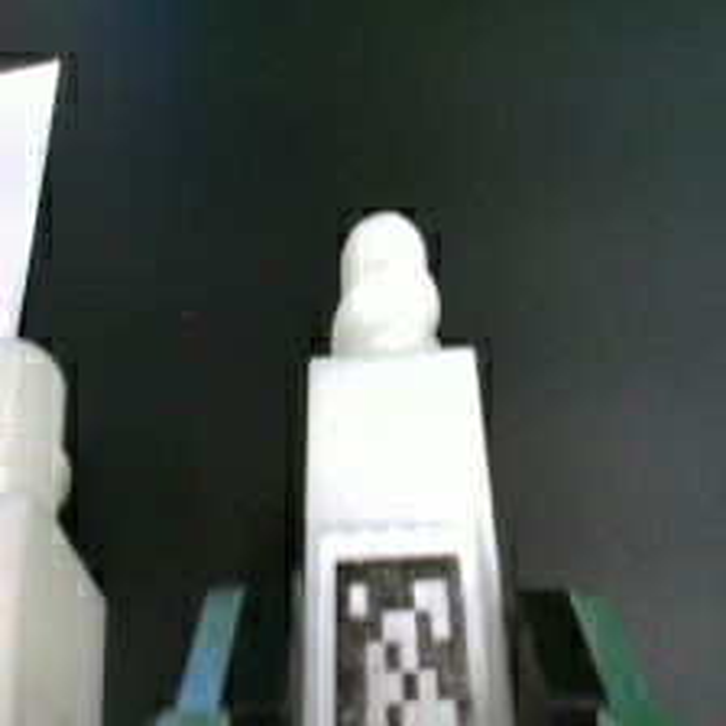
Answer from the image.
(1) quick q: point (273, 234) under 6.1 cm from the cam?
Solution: no
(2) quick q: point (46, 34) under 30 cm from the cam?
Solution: yes
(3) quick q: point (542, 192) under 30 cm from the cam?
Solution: yes
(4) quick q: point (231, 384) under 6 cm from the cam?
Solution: no
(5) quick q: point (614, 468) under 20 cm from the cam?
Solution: yes
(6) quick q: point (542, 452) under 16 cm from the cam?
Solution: yes
